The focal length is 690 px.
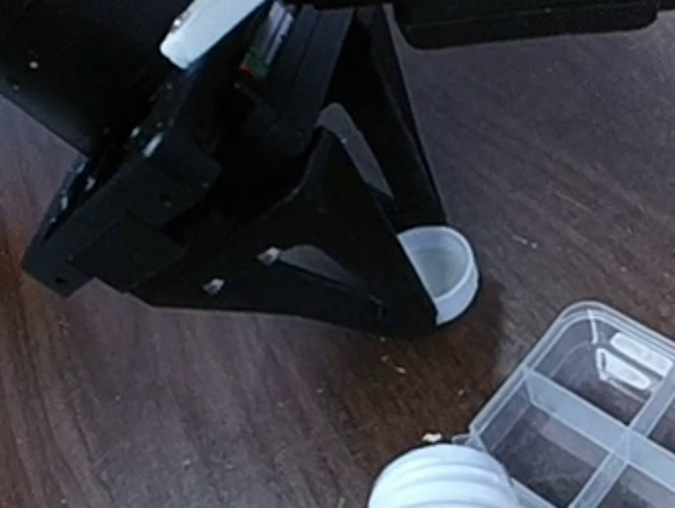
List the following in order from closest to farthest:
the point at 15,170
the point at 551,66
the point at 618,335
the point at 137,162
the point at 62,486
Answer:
1. the point at 137,162
2. the point at 618,335
3. the point at 62,486
4. the point at 551,66
5. the point at 15,170

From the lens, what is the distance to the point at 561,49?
26.5 centimetres

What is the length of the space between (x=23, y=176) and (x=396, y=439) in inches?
10.69

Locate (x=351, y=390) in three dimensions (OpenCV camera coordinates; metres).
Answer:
(0.004, 0.039, 0.197)

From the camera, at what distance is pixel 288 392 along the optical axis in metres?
0.205

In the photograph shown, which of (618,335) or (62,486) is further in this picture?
(62,486)

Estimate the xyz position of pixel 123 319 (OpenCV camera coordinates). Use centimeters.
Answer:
(-8.1, 2.3, 25.2)

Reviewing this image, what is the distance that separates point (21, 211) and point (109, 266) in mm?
224

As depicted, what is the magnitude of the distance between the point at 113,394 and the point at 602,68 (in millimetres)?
218

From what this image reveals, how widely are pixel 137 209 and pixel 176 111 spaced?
0.066 ft

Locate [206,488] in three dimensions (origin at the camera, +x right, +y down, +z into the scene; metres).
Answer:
(-0.040, 0.068, 0.194)

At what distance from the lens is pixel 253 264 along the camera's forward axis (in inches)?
6.20

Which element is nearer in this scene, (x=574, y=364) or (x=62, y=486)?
(x=574, y=364)

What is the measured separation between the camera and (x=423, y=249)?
20.9cm

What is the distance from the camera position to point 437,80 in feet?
0.907

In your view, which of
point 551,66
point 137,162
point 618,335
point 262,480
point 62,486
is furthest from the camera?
point 551,66

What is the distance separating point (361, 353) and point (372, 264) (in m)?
0.051

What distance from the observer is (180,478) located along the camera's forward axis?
0.653 ft

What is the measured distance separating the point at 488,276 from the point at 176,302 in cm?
9.4

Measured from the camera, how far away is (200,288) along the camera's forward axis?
0.163 meters

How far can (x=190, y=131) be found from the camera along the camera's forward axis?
118mm

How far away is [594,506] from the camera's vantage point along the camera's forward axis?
0.143 m

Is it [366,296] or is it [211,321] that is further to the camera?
[211,321]
